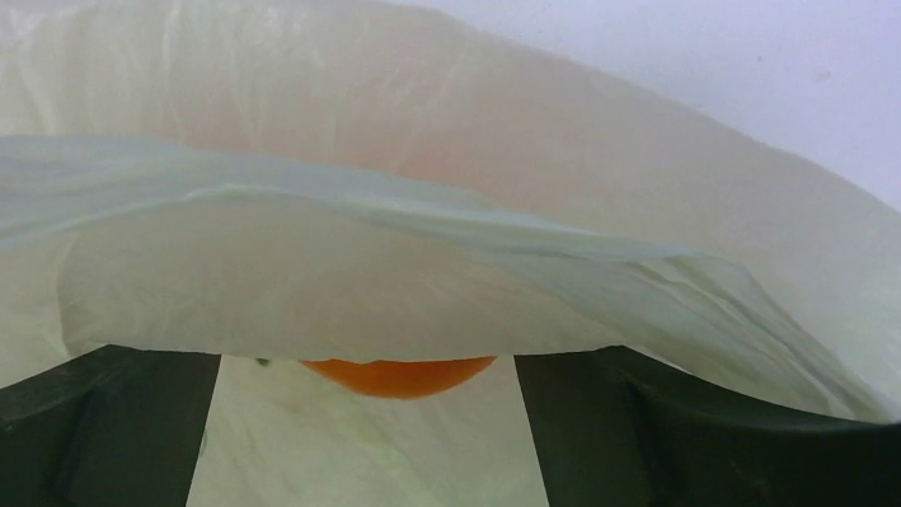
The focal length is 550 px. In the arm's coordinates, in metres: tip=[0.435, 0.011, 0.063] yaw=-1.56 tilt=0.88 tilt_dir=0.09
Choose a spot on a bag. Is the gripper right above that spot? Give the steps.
Bag: at (203, 163)
Spot straight below the gripper: (379, 292)
Error right in the picture ≈ -0.067 m
Error up in the picture ≈ 0.047 m
Picture right, in the arm's axes = (cos(yaw), sin(yaw)) = (cos(-1.56), sin(-1.56)) = (0.011, -1.000)
Picture up, in the arm's axes = (-sin(yaw), cos(yaw)) = (1.000, 0.011)
Move = error right * picture right + error up * picture up = -0.067 * (0.011, -1.000) + 0.047 * (1.000, 0.011) = (0.046, 0.068) m
Goal = tip + move = (0.435, 0.011) + (0.046, 0.068) = (0.481, 0.079) m
Length of the move = sqrt(0.046^2 + 0.068^2) = 0.082 m
Lined up (within 0.02 m)? 0.082 >= 0.02, so no
